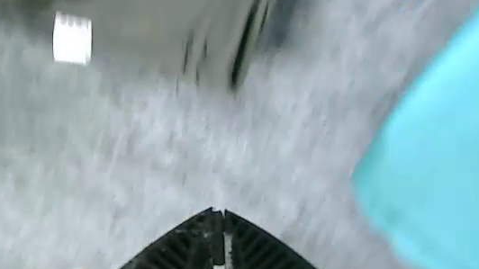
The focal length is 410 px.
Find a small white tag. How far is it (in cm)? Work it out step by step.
Location: (72, 31)
Edge pixels: (72, 15), (72, 62)
Apparent size = 62 − 15 = 47 px
Actual size ≈ 2.1 cm
Depth = focal length × actual size ÷ apparent size = 410 × 2.1 ÷ 47 = 18.3 cm
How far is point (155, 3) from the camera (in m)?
0.182
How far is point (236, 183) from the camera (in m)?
0.221
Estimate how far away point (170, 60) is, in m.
0.193
